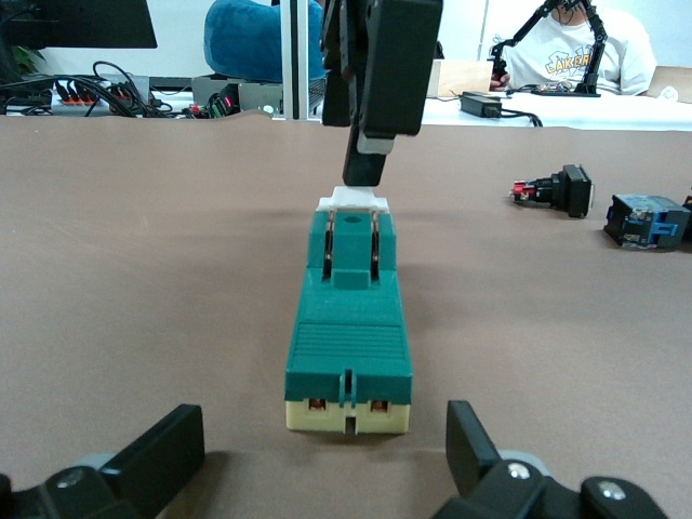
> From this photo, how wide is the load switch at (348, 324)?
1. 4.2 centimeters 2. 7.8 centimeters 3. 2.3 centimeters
1
